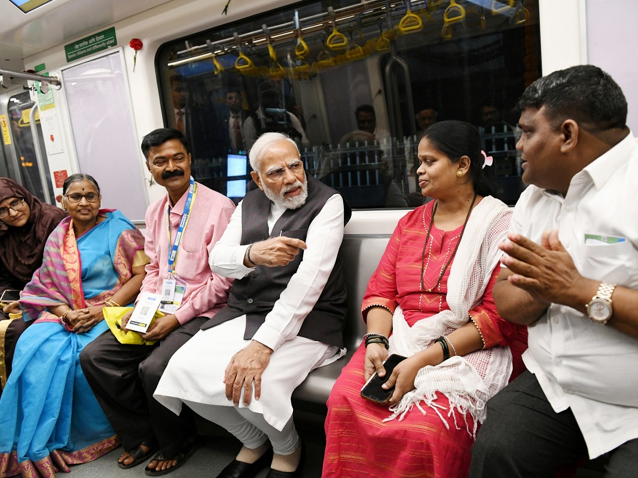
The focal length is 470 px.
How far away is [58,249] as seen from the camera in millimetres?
3060

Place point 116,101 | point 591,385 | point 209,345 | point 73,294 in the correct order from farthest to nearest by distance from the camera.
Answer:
point 116,101
point 73,294
point 209,345
point 591,385

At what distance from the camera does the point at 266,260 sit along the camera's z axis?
6.92 feet

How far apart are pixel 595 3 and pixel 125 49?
324 centimetres

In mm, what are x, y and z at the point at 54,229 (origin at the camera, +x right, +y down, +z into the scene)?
(-1855, -69, 3305)

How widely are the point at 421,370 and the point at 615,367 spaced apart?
619 mm

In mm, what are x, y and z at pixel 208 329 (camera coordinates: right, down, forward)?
(-561, 462, 2389)

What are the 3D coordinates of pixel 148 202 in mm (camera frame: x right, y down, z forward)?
(-1425, -302, 3926)

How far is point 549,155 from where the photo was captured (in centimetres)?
140

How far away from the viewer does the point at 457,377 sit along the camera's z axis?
1.63 meters

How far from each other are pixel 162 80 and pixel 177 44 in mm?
320

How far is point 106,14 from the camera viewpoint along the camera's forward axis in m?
3.49

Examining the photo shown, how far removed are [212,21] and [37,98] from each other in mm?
2369

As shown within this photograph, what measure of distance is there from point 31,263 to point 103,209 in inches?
30.2

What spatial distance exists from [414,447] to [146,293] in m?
1.86

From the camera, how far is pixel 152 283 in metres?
2.92

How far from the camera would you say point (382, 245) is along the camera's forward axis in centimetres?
253

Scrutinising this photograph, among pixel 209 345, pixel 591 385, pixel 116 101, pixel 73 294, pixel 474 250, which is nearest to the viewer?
pixel 591 385

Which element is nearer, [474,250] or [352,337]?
[474,250]

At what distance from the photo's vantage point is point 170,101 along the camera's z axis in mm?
3806

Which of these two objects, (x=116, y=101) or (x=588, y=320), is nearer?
(x=588, y=320)

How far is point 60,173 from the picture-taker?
4.49 metres

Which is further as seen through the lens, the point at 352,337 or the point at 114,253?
the point at 114,253
